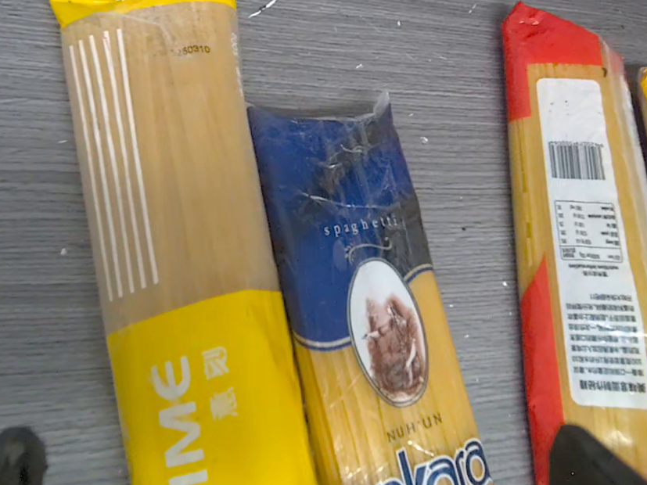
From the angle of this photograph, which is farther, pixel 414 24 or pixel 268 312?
pixel 414 24

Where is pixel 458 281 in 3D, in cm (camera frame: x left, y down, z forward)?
(-6.9, 1.7, 28.4)

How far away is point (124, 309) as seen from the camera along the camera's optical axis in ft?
0.66

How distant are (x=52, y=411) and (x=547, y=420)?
0.724 ft

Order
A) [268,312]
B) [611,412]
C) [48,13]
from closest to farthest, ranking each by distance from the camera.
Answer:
[268,312] → [48,13] → [611,412]

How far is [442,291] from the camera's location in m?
0.28

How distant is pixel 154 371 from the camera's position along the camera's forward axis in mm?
193

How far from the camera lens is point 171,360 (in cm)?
19.1

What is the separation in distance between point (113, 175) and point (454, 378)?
17.0cm

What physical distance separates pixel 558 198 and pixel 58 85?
10.19 inches

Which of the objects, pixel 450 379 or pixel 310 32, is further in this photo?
pixel 310 32

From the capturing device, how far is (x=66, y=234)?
0.22m

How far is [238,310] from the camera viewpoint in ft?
0.64

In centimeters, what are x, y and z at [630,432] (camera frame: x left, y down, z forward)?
(-14.0, 7.9, 26.6)

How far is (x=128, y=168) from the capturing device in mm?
207

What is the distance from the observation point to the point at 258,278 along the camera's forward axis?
214 millimetres

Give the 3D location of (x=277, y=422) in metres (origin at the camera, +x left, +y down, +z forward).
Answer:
(0.017, 0.058, 0.195)

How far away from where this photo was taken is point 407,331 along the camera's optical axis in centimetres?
23.7

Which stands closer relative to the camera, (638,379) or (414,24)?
(638,379)

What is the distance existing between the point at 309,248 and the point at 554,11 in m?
0.26

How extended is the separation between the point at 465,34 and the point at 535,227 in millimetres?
120

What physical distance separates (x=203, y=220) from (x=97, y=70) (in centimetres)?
8.0

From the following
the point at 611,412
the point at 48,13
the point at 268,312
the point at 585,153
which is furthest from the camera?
the point at 585,153
